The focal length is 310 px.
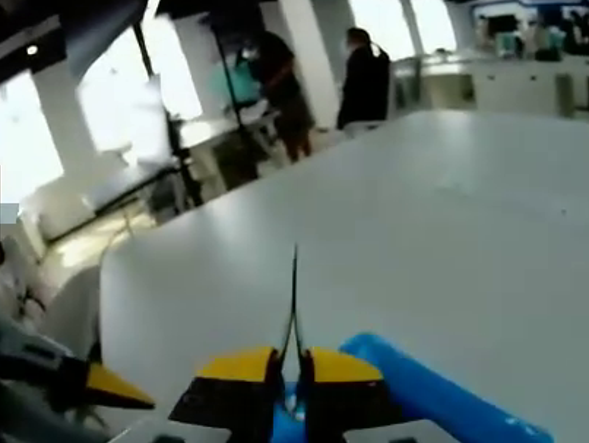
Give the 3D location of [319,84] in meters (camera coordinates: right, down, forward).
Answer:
(0.321, -1.726, 3.644)

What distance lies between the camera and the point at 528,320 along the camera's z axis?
22.0 centimetres

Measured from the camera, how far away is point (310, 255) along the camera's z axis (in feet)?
1.418

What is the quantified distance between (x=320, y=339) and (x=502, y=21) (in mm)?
4889

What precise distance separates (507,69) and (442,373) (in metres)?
2.435

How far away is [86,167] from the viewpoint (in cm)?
335.6

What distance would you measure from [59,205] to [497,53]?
649.1 cm

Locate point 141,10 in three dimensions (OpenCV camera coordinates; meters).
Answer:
(-0.366, -0.491, 0.545)

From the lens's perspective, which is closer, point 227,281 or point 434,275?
point 434,275

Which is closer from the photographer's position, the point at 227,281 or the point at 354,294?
the point at 354,294

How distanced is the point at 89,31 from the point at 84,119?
3301 millimetres

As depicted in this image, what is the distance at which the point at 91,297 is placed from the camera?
2.759ft

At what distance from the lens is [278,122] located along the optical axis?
95.07 inches

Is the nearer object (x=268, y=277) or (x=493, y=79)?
(x=268, y=277)

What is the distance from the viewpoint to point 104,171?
348.3 cm

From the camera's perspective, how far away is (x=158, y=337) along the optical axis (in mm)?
345

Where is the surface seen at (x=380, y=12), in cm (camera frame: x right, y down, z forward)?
(142.4, -333.4, 404.7)

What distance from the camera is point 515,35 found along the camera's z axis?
2.918 metres

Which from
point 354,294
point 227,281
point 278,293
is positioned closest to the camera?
point 354,294

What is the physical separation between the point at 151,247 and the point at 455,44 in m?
6.318

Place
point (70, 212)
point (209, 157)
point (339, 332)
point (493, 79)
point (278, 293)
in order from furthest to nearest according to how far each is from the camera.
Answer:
1. point (70, 212)
2. point (209, 157)
3. point (493, 79)
4. point (278, 293)
5. point (339, 332)

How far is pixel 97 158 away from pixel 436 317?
4213mm

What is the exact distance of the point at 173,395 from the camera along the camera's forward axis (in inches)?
10.23
